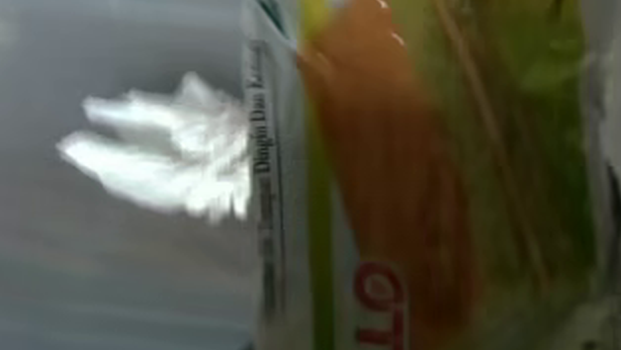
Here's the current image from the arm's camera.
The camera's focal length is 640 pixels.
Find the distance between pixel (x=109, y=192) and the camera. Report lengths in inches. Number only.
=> 10.5
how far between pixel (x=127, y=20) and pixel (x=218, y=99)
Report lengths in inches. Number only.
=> 2.0
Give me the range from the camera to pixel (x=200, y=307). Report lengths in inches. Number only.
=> 10.3
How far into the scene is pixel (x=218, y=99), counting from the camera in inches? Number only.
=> 10.0
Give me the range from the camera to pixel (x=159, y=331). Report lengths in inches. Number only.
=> 10.5
